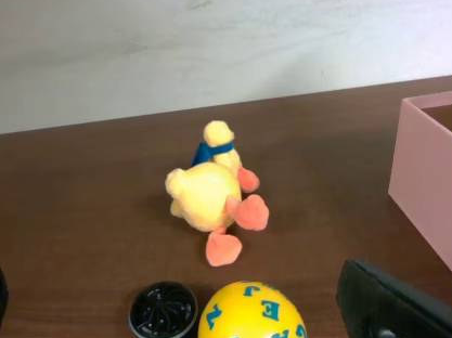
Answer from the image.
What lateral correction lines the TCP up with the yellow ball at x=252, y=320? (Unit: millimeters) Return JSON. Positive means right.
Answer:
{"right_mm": 47}
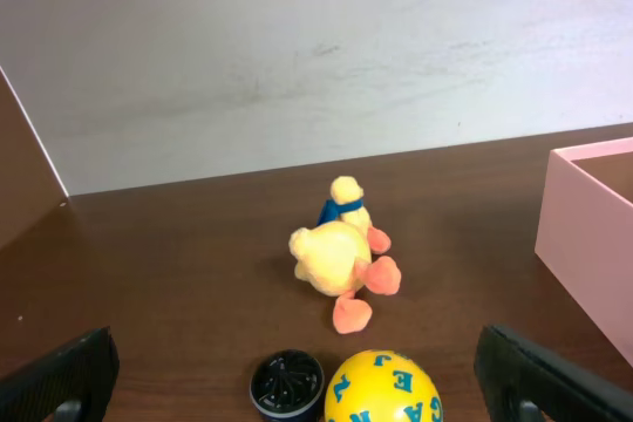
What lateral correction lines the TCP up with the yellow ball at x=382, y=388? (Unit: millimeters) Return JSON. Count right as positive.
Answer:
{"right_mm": 47}
